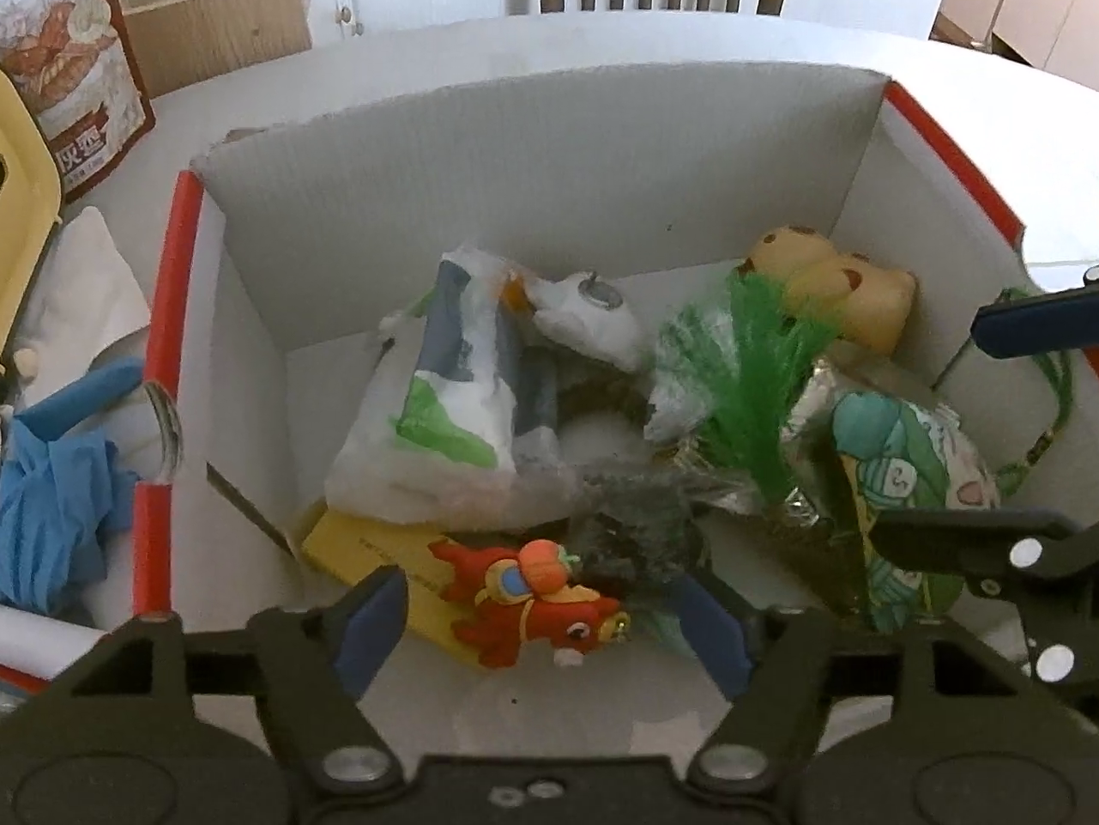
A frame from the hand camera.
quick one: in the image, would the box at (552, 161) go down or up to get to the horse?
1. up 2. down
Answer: 2.
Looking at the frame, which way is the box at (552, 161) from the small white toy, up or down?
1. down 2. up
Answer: 2.
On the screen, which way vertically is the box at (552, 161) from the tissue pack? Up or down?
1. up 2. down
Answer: 1.
